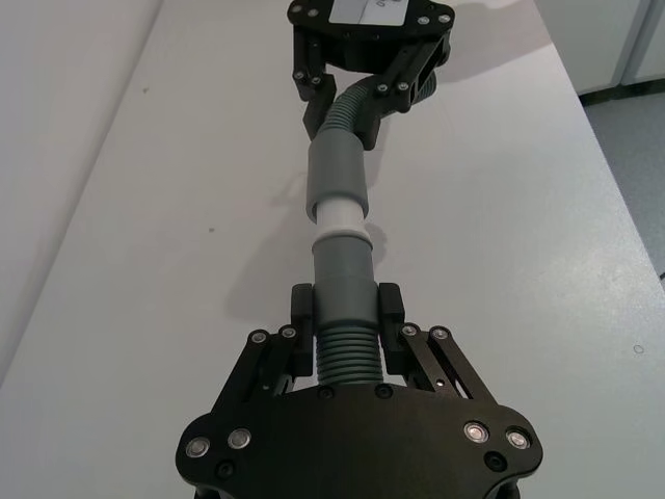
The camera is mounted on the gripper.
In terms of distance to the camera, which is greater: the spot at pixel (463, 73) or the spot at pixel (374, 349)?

spot at pixel (463, 73)

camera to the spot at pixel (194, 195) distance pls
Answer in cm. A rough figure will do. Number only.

41

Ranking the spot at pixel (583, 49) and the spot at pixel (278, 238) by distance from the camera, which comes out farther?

spot at pixel (583, 49)

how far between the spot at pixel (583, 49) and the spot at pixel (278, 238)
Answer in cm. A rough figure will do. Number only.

148

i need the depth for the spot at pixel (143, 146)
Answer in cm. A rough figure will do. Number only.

47

